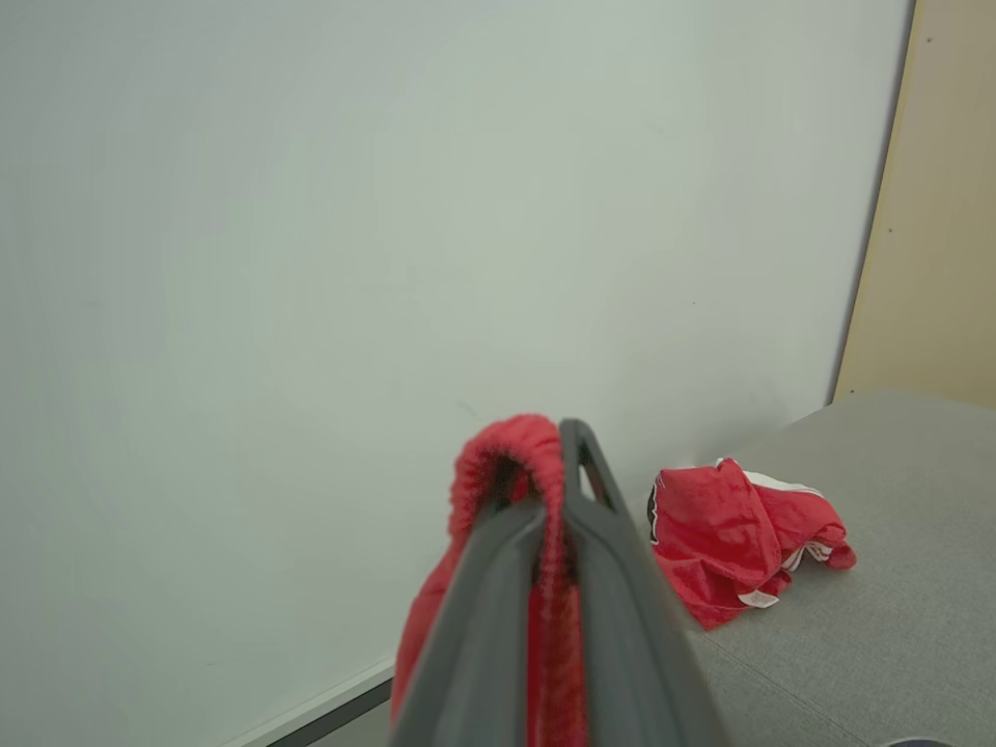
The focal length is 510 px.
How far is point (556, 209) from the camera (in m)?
0.733
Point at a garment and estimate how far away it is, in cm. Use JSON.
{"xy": [740, 522], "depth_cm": 50.2}
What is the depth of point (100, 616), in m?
0.480
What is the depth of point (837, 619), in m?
0.474
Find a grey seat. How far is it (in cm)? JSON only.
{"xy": [979, 641], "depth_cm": 44.1}
